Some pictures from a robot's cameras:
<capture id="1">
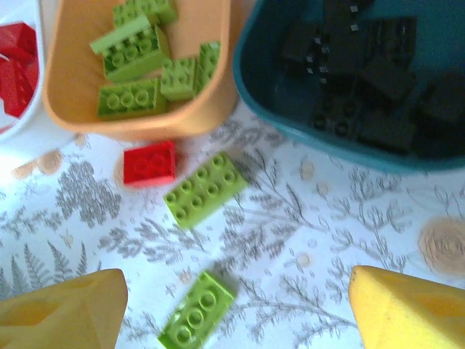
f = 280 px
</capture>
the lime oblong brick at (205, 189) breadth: 0.035 m.
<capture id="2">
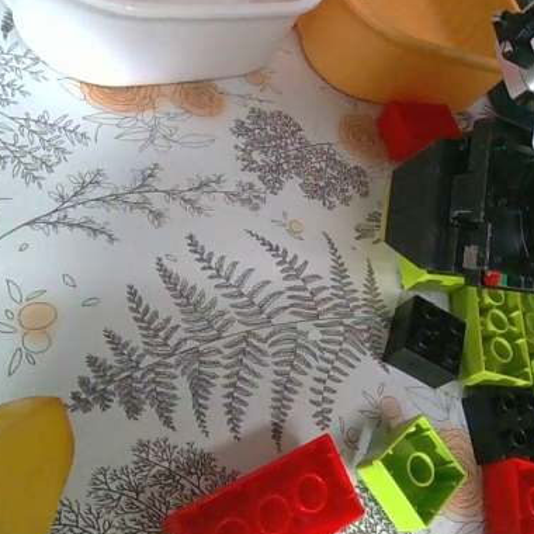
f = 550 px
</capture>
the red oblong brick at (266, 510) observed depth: 0.189 m.
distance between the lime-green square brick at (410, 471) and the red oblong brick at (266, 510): 0.069 m.
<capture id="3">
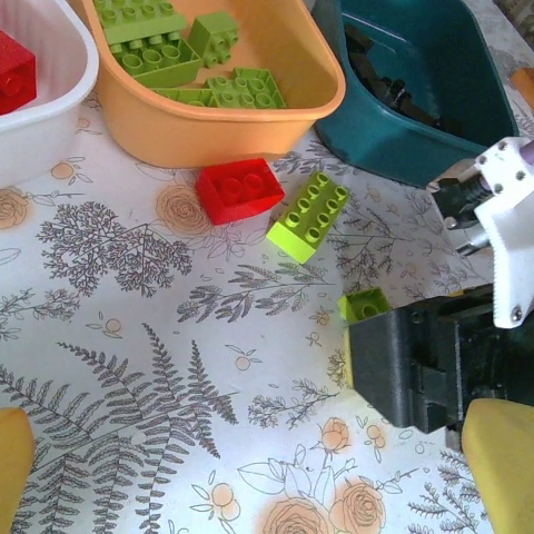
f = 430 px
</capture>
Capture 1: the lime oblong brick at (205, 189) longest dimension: 0.062 m.
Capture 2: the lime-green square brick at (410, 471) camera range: 0.228 m.
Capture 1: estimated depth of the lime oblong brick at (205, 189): 0.222 m.
